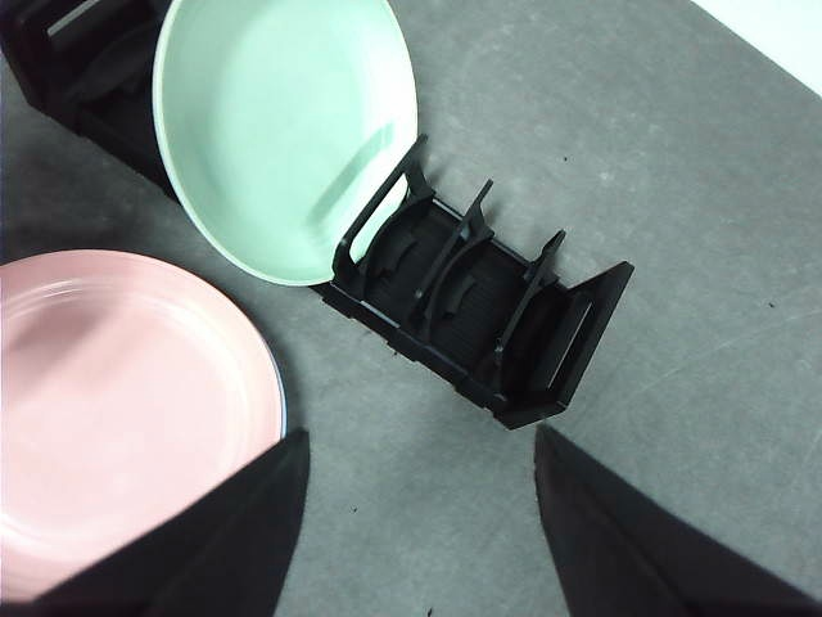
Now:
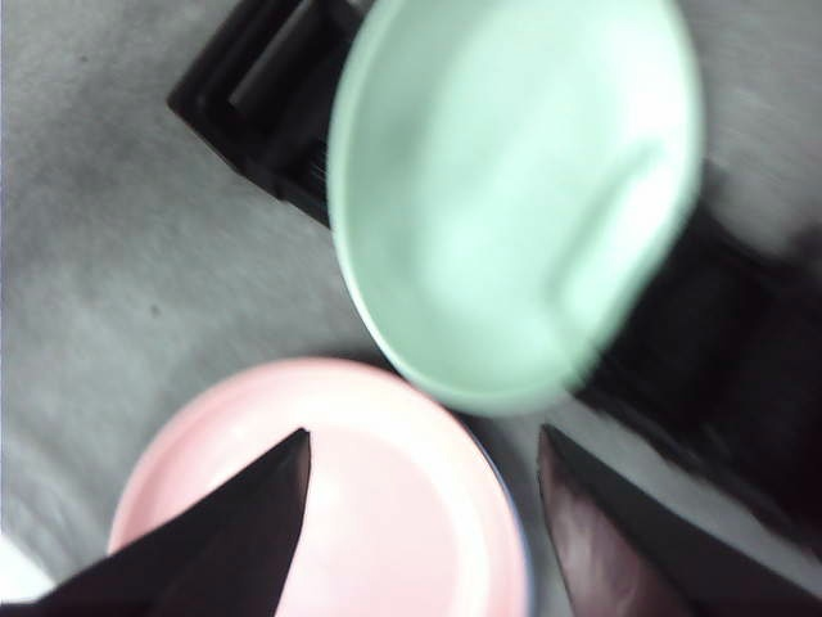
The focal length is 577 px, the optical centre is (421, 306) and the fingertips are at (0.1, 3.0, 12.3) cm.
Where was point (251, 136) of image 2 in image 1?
[59, 68]
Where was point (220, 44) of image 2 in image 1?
out of view
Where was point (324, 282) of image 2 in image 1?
[115, 205]
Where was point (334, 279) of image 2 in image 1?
[125, 204]
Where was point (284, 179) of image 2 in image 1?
[88, 112]
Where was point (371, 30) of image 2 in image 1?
out of view
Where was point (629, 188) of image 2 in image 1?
[370, 156]
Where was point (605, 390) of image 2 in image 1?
[351, 293]
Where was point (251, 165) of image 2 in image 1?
[53, 94]
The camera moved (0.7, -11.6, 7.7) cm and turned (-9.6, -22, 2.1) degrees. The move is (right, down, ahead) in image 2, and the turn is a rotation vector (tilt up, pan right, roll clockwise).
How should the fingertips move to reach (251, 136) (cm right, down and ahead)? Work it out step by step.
Match in image 1: (59, 68)
Lens distortion: small
With the camera's turn undone = (59, 68) rotated by (9.6, 22, -2.1) degrees = (294, 1)
Disparity in y = 1 - 136 = -135 px
Pixels from centre = 1 - 306 = -305 px
Depth = (focal length * move down - pixels from centre * move ahead) / disparity = (577 * (-11.6) - (-305) * 7.7) / (-135) = (-6693.2 - (-2348.5)) / (-135) = -4344.7 / (-135) = 32.2 cm
Right of the camera = (x - centre x) * depth / focal length = (251 - 421) * 32.2 / 577 = -9.5 cm
Down from the camera = (y - centre y) * depth / focal length = (136 - 306) * 32.2 / 577 = -9.5 cm
Offset = (right, down, depth) - fingertips = (-9.5, -9.5, 32.2) - (0.1, 3.0, 12.3) = (-9.6, -12.5, 19.9) cm
Is that point where the fingertips would close? no
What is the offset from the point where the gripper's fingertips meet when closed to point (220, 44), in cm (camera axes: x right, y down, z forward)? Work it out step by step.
Match in image 1: out of view, so can't triangulate
Depth: about 28.5 cm
Right of the camera: about -9.8 cm
Down from the camera: about -12.8 cm
Offset = (right, down, depth) - fingertips = (-9.8, -12.8, 28.5) - (0.1, 3.0, 12.3) = (-9.9, -15.8, 16.2) cm
Is that point where the fingertips would close? no
